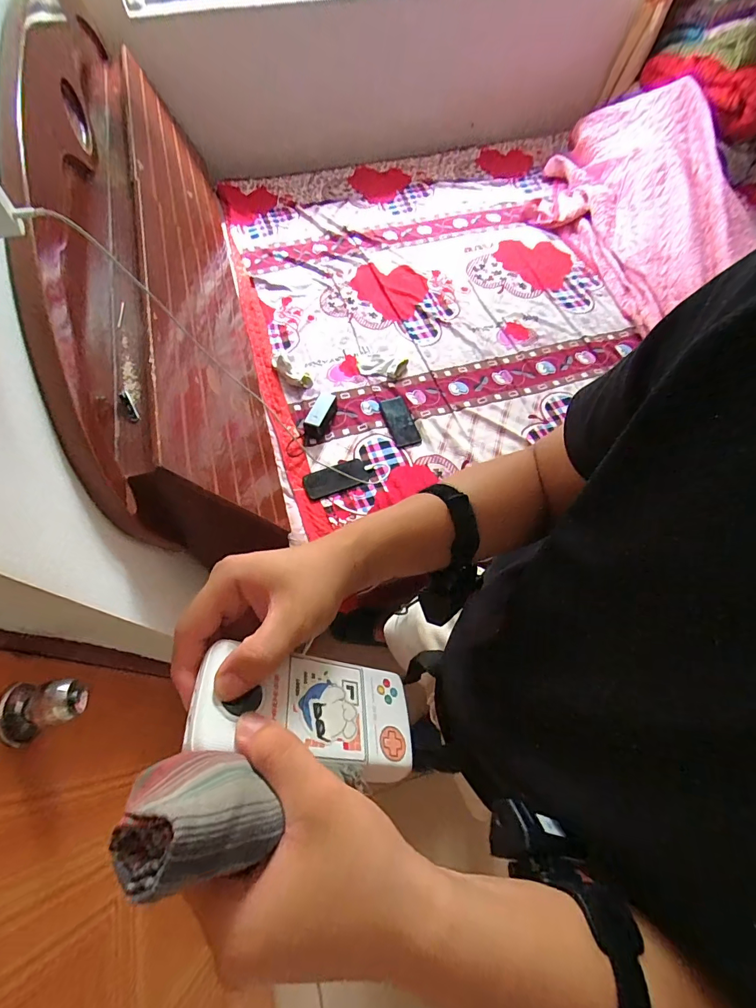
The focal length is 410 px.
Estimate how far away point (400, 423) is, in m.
1.177
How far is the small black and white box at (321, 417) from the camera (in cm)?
115.0
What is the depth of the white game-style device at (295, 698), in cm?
25.3
